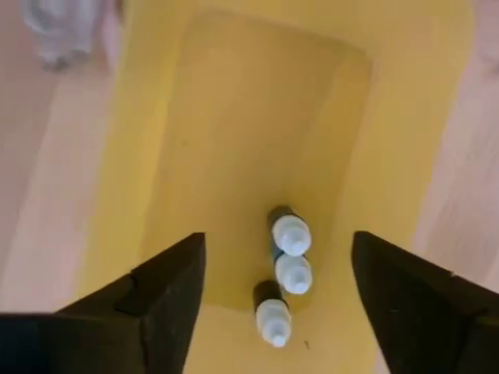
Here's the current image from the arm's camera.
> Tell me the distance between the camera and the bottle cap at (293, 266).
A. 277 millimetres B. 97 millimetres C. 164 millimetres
C
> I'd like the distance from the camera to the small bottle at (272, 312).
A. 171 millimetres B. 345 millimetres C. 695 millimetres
A
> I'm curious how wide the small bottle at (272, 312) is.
17 millimetres
